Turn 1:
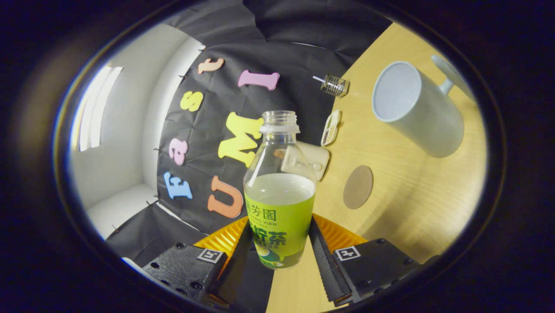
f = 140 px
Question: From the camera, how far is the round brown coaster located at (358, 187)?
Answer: ~27.2 centimetres

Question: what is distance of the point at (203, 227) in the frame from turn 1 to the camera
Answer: ~86.4 centimetres

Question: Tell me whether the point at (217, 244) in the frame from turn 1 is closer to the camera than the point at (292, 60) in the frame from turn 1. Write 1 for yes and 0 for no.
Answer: 1

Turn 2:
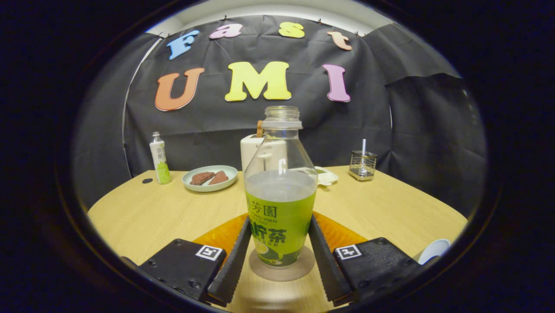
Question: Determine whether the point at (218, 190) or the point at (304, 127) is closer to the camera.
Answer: The point at (218, 190)

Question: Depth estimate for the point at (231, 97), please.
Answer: ~58.0 centimetres

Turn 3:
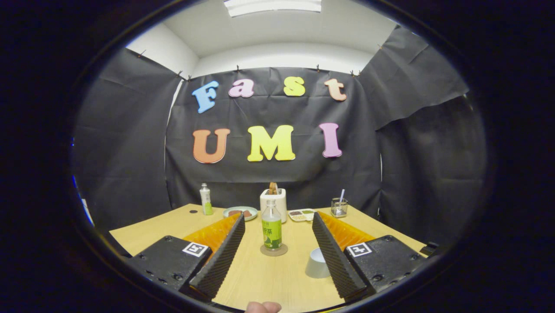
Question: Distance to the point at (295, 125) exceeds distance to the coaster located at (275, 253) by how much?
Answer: ~66.1 centimetres

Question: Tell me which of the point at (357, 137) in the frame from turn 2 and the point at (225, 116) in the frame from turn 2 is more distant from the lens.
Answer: The point at (357, 137) in the frame from turn 2

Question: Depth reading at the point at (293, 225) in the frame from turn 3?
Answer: ~57.4 centimetres

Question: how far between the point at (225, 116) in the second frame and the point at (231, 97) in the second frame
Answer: ~11.3 centimetres

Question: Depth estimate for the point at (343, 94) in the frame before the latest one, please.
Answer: ~65.0 centimetres

